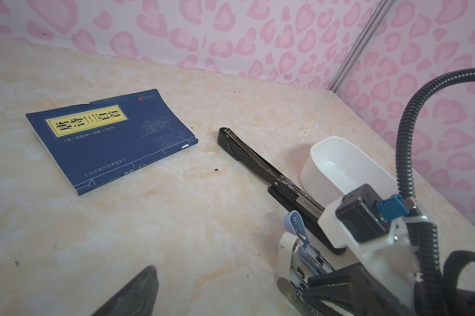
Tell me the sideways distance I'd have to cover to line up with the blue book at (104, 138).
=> Left 210 mm.
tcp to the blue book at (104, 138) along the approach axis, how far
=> 217 mm.
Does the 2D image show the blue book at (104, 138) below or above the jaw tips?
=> Above.
